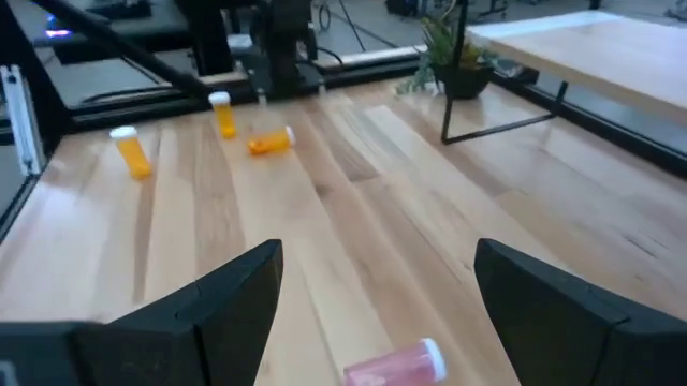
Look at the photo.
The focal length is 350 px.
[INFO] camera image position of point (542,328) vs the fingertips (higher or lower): lower
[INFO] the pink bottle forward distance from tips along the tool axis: 81 millimetres
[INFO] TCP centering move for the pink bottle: 34 millimetres right, 134 millimetres down
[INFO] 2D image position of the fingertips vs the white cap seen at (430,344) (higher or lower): higher
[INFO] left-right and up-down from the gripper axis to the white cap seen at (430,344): 44 millimetres right, 116 millimetres down
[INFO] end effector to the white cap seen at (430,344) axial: 82 millimetres
